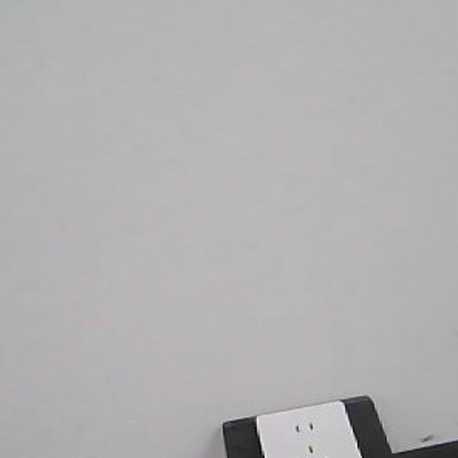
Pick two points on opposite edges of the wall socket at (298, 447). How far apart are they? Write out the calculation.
Actual size ≈ 8.5 cm
Edge pixels: (264, 455), (355, 435)
Size in pixels = √((355 - 264)² + (455 - 435)²) = 93 px
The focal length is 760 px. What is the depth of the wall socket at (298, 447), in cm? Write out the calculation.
Distance = focal length · actual size / size in pixels = 760 · 8.5 / 93 = 69.5 cm
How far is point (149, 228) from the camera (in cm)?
66.2
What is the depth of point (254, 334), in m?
0.711
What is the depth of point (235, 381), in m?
0.719
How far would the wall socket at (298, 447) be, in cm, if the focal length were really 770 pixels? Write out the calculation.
Distance = focal length · actual size / size in pixels = 770 · 8.5 / 93 = 70.4 cm
